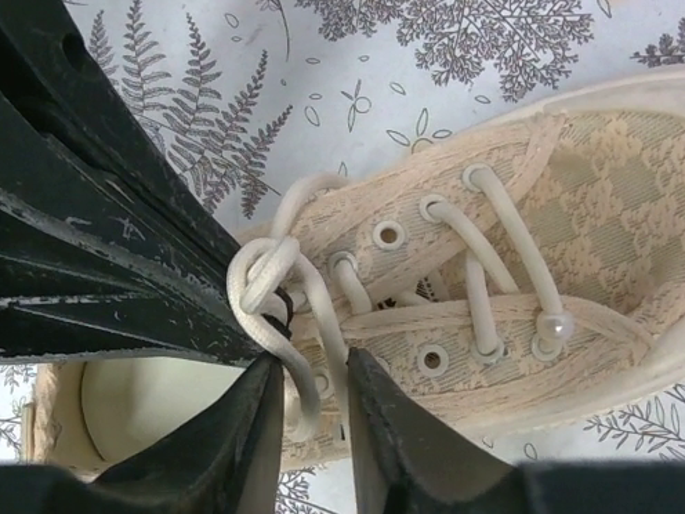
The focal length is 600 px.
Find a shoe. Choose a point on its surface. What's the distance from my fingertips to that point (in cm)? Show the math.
Where the fingertips would meet: pixel (314, 362), depth ≈ 14.9 cm
Shoe: pixel (566, 254), depth ≈ 18.0 cm
Forward = object depth − fingertip depth = 18.0 − 14.9 = 3.1 cm
Right of the fingertips ≈ 7.6 cm
Down from the fingertips ≈ -2.8 cm
Distance = √(forward² + right² + down²) = √(3.1² + 7.6² + (-2.8)²) = 8.7 cm
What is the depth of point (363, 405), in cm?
10.9
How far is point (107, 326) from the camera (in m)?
0.148
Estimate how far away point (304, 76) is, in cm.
24.6
